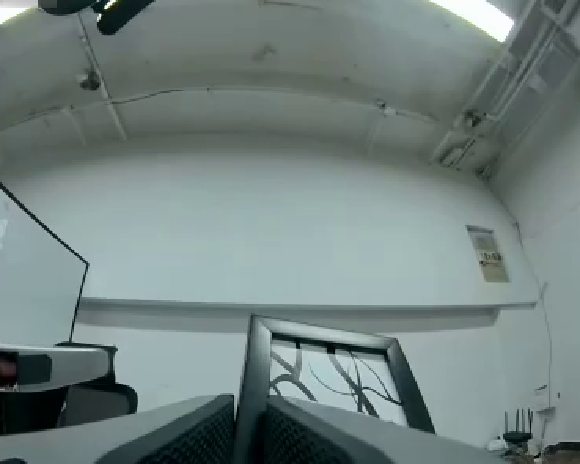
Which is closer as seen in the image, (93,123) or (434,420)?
(434,420)

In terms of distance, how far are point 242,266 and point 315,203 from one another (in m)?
0.733

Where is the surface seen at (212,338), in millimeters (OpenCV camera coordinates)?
(-460, 637, 1273)

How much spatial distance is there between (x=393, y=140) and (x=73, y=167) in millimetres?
3075

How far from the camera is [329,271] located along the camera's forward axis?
4.907 ft

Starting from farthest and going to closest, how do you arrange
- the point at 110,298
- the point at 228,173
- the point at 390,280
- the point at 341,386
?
the point at 228,173, the point at 390,280, the point at 110,298, the point at 341,386

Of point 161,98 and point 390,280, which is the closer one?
point 390,280

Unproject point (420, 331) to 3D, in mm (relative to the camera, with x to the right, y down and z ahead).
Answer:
(956, 664, 1519)

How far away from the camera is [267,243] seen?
1.537 m

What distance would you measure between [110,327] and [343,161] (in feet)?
7.343

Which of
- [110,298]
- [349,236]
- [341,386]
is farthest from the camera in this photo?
[349,236]

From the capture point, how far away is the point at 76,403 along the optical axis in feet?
1.659

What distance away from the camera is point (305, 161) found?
6.714 ft

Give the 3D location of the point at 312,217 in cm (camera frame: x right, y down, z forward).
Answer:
(15.6, -10.2, 171.1)

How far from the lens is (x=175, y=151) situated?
191.8 cm

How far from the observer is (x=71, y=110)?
4.993 ft

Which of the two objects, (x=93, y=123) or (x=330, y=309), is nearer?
(x=330, y=309)

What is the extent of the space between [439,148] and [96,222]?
310.6 cm

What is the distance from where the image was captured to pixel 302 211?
172.8 centimetres

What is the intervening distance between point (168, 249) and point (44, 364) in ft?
4.757

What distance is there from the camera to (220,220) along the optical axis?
62.14 inches

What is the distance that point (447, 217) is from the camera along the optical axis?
6.567ft

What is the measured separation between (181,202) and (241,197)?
1.427ft
